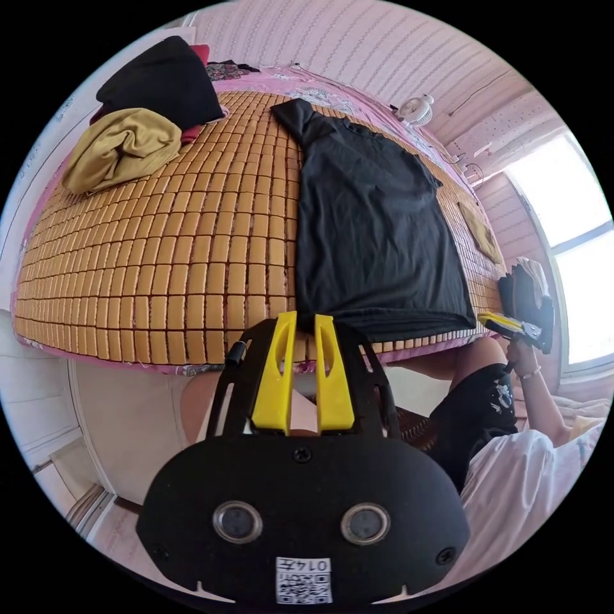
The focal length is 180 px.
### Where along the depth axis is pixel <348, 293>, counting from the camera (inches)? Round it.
Roughly 9in.

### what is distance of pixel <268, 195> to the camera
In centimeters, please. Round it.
It's about 22cm away.

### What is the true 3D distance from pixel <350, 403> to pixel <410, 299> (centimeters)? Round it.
The distance is about 26cm.

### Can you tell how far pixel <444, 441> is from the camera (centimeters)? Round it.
Somewhere near 26cm.

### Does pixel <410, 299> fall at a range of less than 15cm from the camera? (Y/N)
N

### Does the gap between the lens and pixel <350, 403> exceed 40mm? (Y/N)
Y

